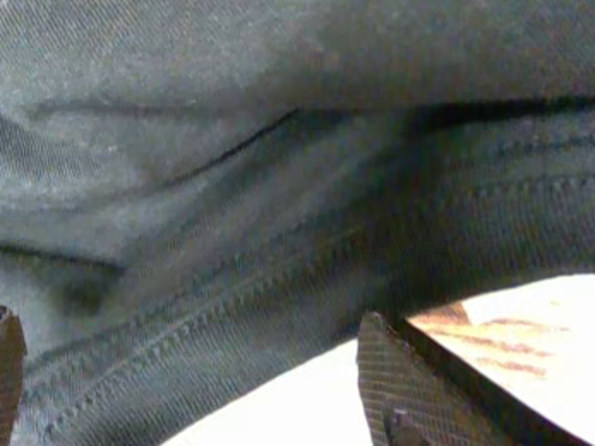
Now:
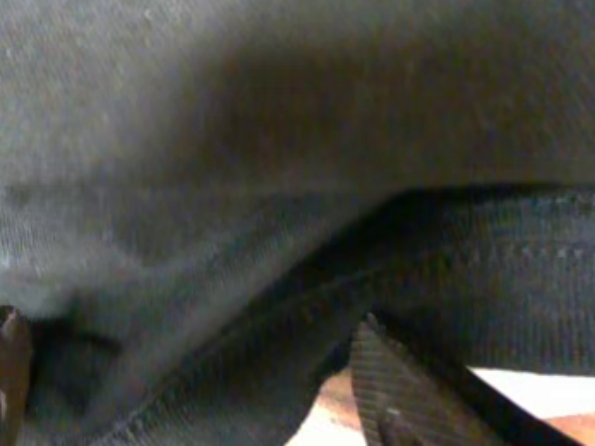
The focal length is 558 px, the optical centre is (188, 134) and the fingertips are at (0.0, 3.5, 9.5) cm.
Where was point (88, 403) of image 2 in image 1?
[100, 306]
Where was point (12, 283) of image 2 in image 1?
[34, 211]
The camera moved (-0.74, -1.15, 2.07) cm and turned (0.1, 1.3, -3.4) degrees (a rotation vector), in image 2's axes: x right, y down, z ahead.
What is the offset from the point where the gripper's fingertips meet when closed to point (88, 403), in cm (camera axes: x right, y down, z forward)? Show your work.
Same point in image 1: (100, 306)
Lens distortion: small
Corrected for the turn = (100, 306) rotated by (-0.1, -1.3, 3.4) degrees = (77, 302)
Disparity in y = 302 - 403 = -101 px
Pixels from centre = 302 - 134 = 168 px
Depth = (focal length * move down - pixels from centre * move ahead) / disparity = (558 * (-1.15) - 168 * 2.07) / (-101) = (-641.7 - 347.76) / (-101) = -989.46 / (-101) = 9.8 cm
Right of the camera = (x - centre x) * depth / focal length = (88 - 188) * 9.8 / 558 = -1.8 cm
Down from the camera = (y - centre y) * depth / focal length = (403 - 134) * 9.8 / 558 = 4.7 cm
From the fingertips = (right, down, depth) - fingertips = (-1.8, 4.7, 9.8) - (0.0, 3.5, 9.5) = (-1.8, 1.2, 0.3) cm
Between the fingers? maybe
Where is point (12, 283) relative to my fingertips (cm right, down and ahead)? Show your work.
Same point in image 1: (34, 211)
Lens distortion: small
Corrected for the turn = (34, 211) rotated by (-0.1, -1.3, 3.4) degrees = (16, 203)
Disparity in y = 203 - 283 = -80 px
Pixels from centre = 203 - 134 = 69 px
Depth = (focal length * move down - pixels from centre * move ahead) / disparity = (558 * (-1.15) - 69 * 2.07) / (-80) = (-641.7 - 142.83) / (-80) = -784.53 / (-80) = 9.8 cm
Right of the camera = (x - centre x) * depth / focal length = (12 - 188) * 9.8 / 558 = -3.1 cm
Down from the camera = (y - centre y) * depth / focal length = (283 - 134) * 9.8 / 558 = 2.6 cm
From the fingertips = (right, down, depth) - fingertips = (-3.1, 2.6, 9.8) - (0.0, 3.5, 9.5) = (-3.1, -0.9, 0.3) cm
Between the fingers? maybe
